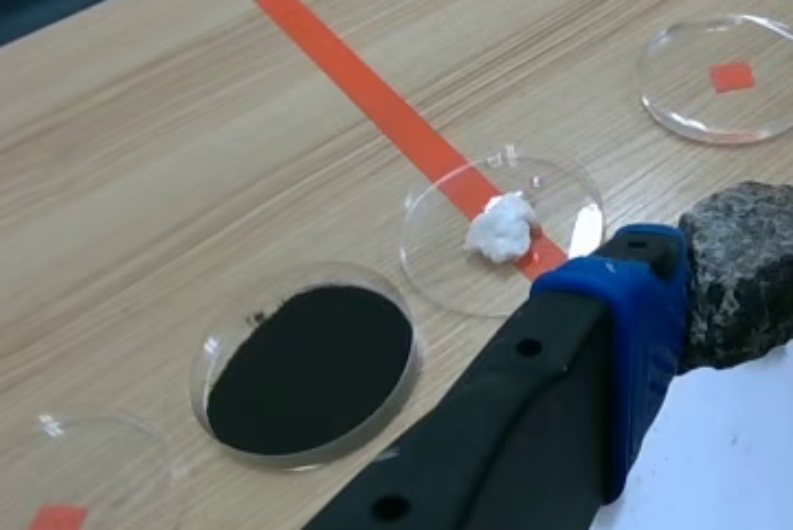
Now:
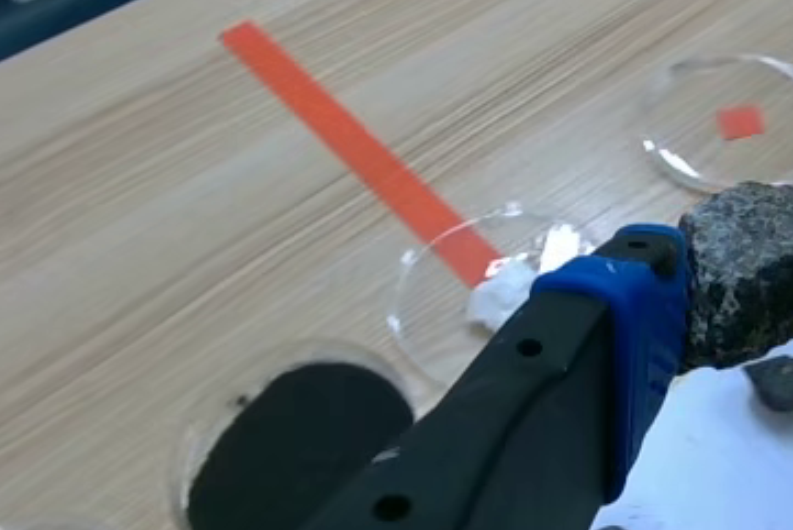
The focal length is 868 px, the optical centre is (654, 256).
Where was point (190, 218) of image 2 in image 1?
[221, 158]
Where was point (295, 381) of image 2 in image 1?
[308, 301]
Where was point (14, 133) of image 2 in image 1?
[69, 82]
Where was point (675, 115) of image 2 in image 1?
[671, 70]
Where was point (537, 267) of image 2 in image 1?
[533, 204]
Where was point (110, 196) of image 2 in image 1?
[152, 138]
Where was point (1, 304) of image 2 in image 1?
[53, 230]
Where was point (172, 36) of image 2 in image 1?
out of view
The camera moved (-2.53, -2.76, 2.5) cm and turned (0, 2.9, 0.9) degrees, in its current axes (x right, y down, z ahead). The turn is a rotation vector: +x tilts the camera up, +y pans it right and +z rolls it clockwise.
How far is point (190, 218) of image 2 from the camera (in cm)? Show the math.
Match in image 1: (221, 158)
Lens distortion: small
With the camera's turn undone = (221, 158) rotated by (0, -2.9, -0.9) degrees = (163, 163)
Parallax in y = 163 - 218 = -55 px
Pixels from centre = 163 - 256 = -93 px
Depth = (focal length * move down - pixels from centre * move ahead) / parallax = (868 * (-2.76) - (-93) * 2.5) / (-55) = (-2395.68 - (-232.5)) / (-55) = -2163.18 / (-55) = 39.3 cm
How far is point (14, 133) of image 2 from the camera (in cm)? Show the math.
Match in image 1: (69, 82)
Lens distortion: too large to triangulate
Depth by eye ≈ 41.8 cm
